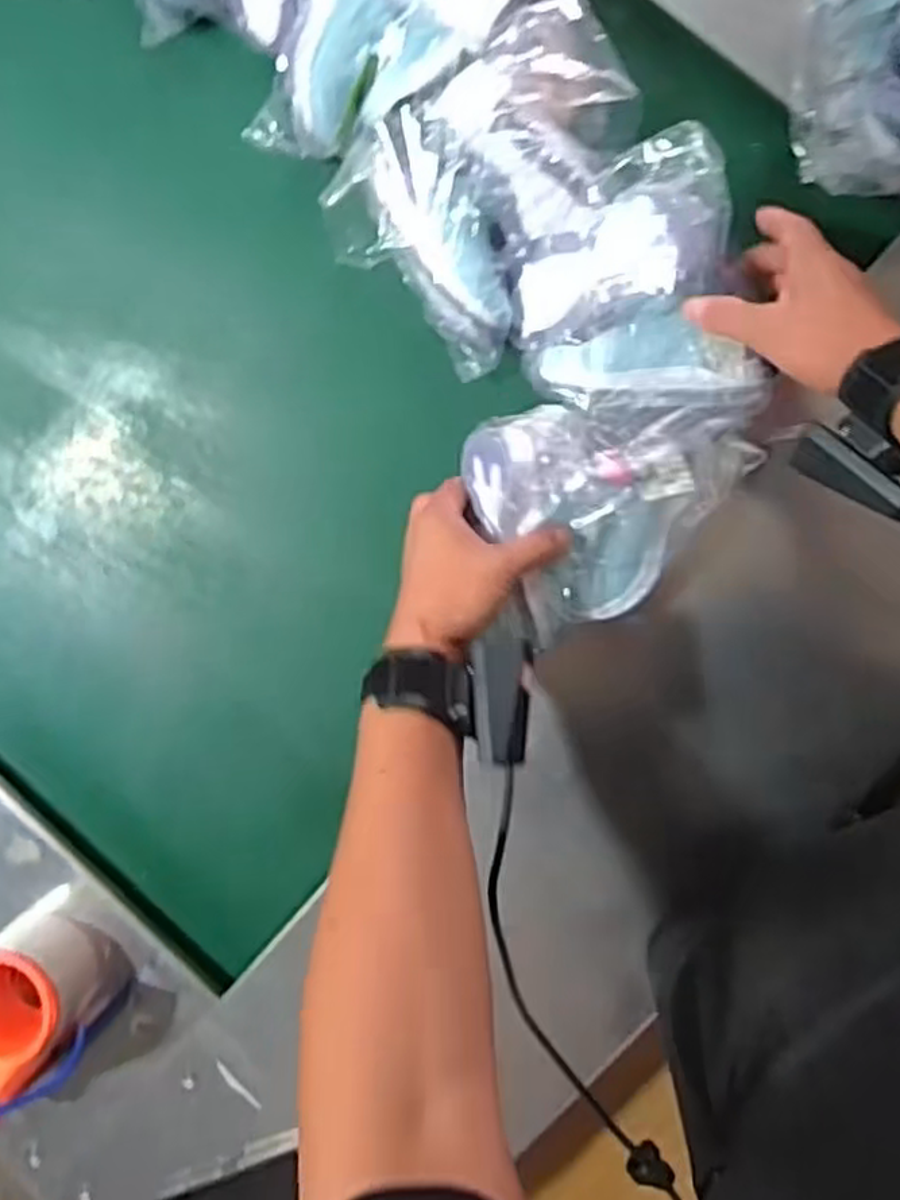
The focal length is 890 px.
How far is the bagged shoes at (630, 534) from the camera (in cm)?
58.1
